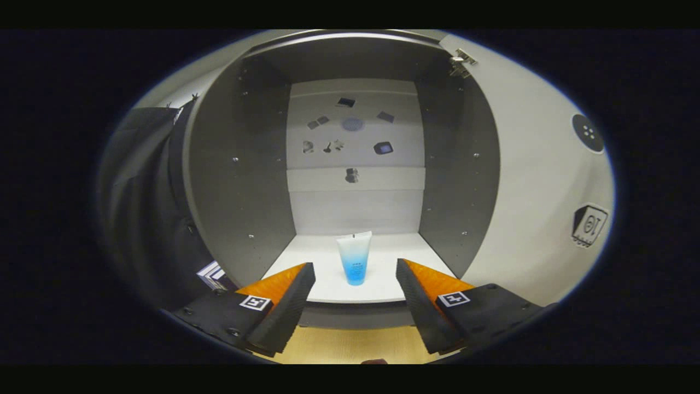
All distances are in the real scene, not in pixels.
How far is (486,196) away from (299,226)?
0.450 meters

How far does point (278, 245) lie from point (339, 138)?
0.326 m

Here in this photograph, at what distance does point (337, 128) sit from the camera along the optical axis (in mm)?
400

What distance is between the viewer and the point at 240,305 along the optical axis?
66 mm

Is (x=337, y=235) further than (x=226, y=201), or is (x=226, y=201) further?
(x=337, y=235)

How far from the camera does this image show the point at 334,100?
0.376 meters

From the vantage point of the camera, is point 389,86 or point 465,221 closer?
point 465,221

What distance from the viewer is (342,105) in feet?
1.247

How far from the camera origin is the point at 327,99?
0.375 meters

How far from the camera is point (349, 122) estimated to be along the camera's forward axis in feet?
1.293

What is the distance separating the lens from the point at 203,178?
17.3cm

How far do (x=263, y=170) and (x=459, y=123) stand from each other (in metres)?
0.378

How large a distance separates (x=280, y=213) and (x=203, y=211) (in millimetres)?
233

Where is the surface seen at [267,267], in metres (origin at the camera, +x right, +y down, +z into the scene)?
(-0.181, 0.153, 0.323)

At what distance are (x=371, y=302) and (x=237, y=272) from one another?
0.724 feet

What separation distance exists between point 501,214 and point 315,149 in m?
0.410

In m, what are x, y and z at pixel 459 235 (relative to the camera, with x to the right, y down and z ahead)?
(0.173, 0.058, 0.255)

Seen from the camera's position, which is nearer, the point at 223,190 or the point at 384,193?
the point at 223,190

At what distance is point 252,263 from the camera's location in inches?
10.80

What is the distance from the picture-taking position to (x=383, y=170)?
427 mm

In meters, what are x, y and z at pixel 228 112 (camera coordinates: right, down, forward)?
(-0.201, -0.169, 0.196)
